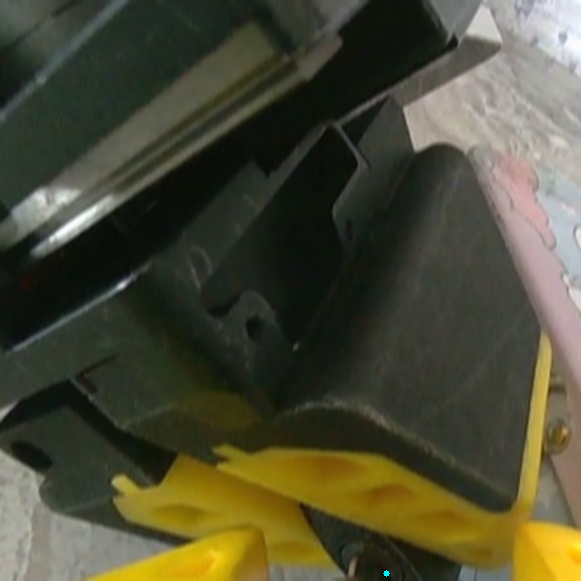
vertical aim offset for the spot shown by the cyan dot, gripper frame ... down 0.3 in
